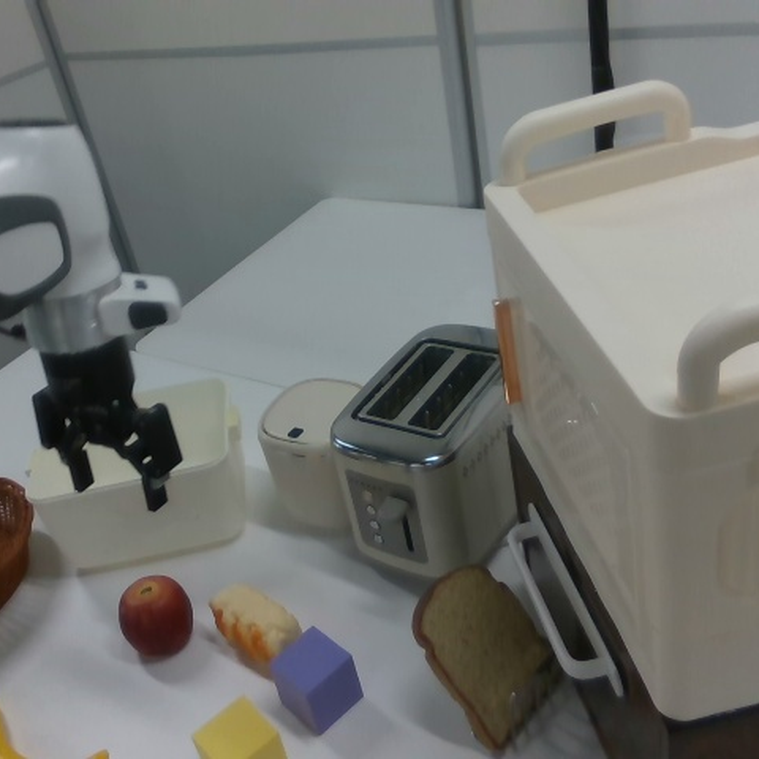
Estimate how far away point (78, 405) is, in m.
0.820
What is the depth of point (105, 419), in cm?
84.7
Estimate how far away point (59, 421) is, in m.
0.906
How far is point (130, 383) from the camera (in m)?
0.840
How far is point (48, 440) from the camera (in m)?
0.904
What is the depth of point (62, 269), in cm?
73.5
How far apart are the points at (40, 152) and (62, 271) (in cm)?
9.0
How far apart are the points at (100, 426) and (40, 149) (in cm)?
24.5
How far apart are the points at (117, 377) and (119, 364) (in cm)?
1.1
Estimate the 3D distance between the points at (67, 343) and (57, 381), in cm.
4.4
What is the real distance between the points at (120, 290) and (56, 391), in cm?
10.7
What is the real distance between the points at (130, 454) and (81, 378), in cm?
8.3
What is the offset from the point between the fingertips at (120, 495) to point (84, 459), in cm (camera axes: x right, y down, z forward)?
-3.8, -3.3, 1.5
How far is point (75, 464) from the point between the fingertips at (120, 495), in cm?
5.3
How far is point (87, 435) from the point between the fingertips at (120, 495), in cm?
7.2
